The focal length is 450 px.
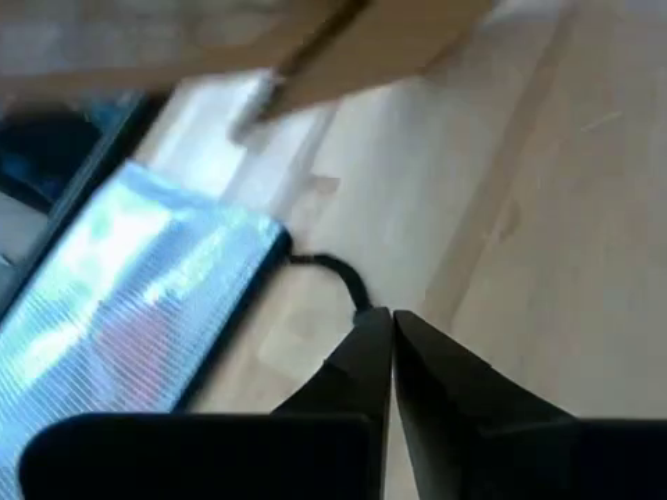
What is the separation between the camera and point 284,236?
0.761 feet

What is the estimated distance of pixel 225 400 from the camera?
206mm

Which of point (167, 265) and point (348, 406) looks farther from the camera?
point (167, 265)

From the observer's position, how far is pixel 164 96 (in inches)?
15.57

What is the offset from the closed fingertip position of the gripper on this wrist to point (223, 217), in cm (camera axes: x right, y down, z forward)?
(-7.5, -3.9, 14.8)

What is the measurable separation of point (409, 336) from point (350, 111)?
0.196m

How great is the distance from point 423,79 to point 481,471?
22.2 cm

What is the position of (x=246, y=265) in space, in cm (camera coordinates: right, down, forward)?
(-4.4, 0.8, 22.7)

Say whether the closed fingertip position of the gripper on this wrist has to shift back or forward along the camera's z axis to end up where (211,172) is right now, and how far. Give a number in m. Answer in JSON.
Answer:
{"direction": "forward", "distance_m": 0.192}

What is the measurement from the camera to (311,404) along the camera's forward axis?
0.061 m

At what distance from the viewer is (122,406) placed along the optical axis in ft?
0.733

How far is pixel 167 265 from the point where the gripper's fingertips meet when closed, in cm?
18.3

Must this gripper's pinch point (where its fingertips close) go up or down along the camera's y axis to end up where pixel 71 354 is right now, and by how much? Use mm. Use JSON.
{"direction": "down", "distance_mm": 41}

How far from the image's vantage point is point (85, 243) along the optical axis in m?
0.315

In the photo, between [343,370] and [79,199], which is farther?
[79,199]

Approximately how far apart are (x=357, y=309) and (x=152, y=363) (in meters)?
0.113

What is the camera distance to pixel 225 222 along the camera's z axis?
25.4cm

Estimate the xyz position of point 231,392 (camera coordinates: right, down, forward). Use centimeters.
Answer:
(-4.7, 6.6, 20.7)

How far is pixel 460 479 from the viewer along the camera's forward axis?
0.183 feet

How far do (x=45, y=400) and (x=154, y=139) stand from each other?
0.210m

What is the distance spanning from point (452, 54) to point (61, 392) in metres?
0.282

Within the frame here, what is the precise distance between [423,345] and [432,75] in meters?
0.191

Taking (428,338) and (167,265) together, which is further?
(167,265)

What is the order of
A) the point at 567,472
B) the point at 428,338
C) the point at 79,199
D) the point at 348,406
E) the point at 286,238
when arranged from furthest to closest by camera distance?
the point at 79,199 → the point at 286,238 → the point at 428,338 → the point at 348,406 → the point at 567,472

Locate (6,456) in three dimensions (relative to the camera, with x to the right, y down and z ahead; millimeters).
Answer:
(-183, 115, 250)

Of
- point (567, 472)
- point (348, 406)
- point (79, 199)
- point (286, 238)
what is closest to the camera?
point (567, 472)

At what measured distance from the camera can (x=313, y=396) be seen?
64mm
